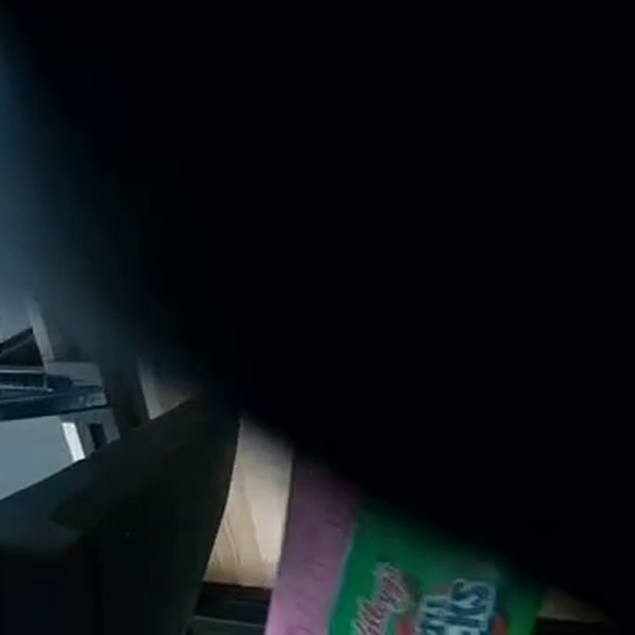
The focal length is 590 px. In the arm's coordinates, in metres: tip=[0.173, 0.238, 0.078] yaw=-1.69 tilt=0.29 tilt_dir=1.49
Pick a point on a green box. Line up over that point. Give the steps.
Green box: pixel (398, 590)
Where the gripper would land: (412, 414)
Offset right in the picture ≈ 0.005 m, after correcting for the viewing angle (in raw pixels, the point is left of the landing spot)
Offset up in the picture ≈ -0.009 m
Picture right, in the arm's axes = (cos(yaw), sin(yaw)) = (cos(-1.69), sin(-1.69)) = (-0.119, -0.993)
Picture up, in the arm's axes = (-sin(yaw), cos(yaw)) = (0.993, -0.119)
Move = offset right × picture right + offset up × picture up = 0.005 × (-0.119, -0.993) + (-0.009) × (0.993, -0.119) = (-0.010, -0.004) m
New position = tip + move = (0.173, 0.238) + (-0.010, -0.004) = (0.163, 0.234) m
Distance to move = √((-0.010)² + (-0.004)²) = 0.011 m
Lined up before the move (within 0.02 m)? 0.011 < 0.02, so yes
